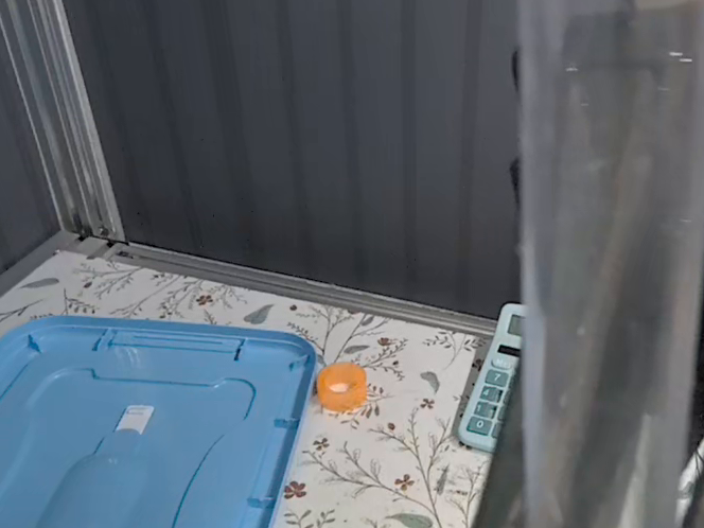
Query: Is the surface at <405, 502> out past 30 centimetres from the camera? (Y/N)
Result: Y
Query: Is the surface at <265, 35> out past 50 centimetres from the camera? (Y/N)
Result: Y
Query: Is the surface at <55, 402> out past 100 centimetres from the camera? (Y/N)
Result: N
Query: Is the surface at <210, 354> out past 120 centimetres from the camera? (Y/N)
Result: N
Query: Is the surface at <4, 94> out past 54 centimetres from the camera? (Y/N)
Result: Y
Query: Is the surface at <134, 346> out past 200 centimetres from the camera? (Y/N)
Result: N
